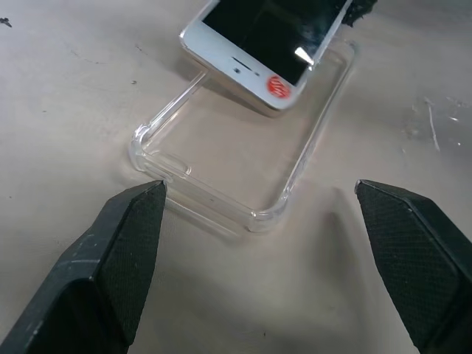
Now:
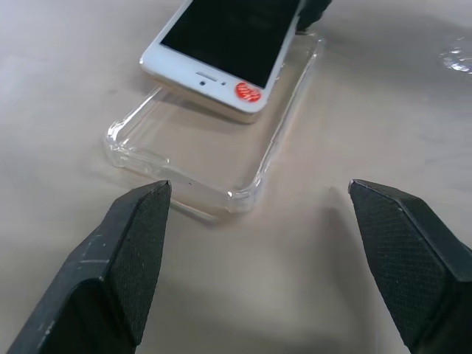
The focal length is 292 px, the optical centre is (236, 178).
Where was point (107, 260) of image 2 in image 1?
on the gripper
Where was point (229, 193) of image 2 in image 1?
moved
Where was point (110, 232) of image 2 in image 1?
on the gripper
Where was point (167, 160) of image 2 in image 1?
moved
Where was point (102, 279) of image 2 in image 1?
on the gripper
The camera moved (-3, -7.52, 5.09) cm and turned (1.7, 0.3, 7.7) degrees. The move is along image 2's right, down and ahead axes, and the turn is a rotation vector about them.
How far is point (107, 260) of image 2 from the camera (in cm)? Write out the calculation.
In image 1: it moves with the camera, so can't triangulate
Depth ≈ 5.8 cm
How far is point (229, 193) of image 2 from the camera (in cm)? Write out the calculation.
In image 1: it moved, so can't triangulate
Depth ≈ 11.0 cm
